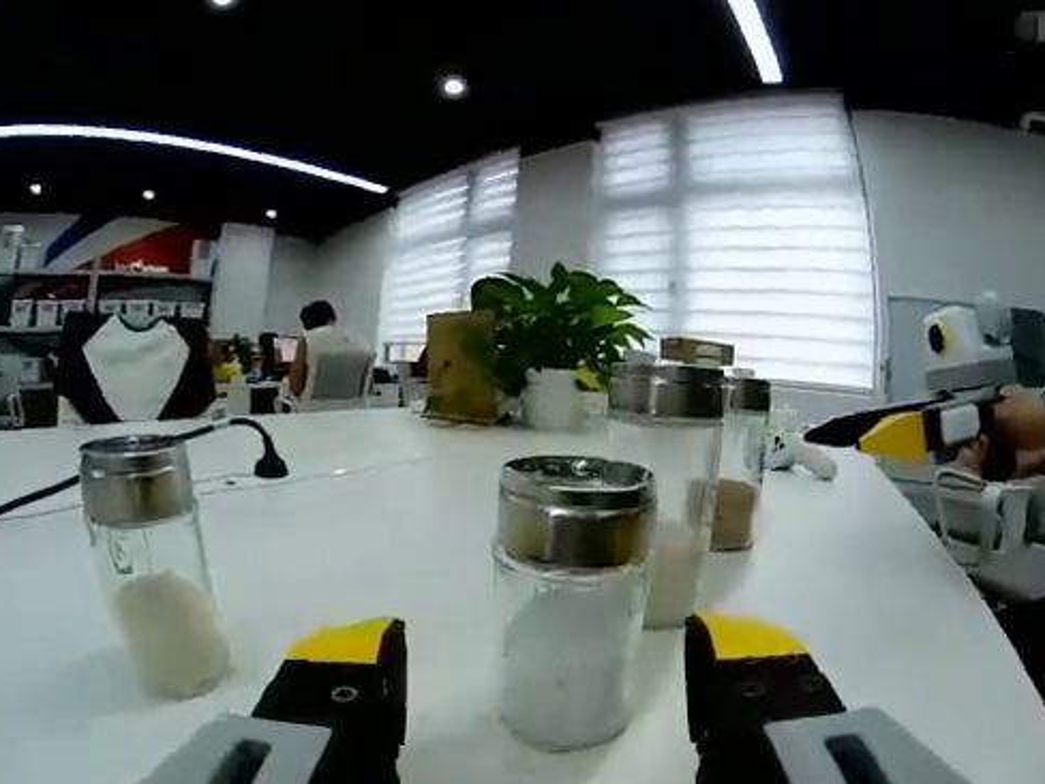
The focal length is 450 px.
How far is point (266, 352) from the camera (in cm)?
285.8
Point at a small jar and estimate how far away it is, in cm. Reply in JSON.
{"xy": [574, 515], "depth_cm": 10.3}
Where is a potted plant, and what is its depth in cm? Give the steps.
Pixel: (562, 330)
Edges: (491, 364), (633, 323)
Size in pixels = sqrt((633 - 491)^2 + (364 - 323)^2) = 148 px
Actual size: about 31.4 cm
Depth = focal length * actual size / size in pixels = 450 * 31.4 / 148 = 95.5 cm
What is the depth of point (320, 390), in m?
2.226
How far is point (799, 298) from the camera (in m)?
2.031
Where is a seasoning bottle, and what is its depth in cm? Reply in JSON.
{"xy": [667, 405], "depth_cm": 18.1}
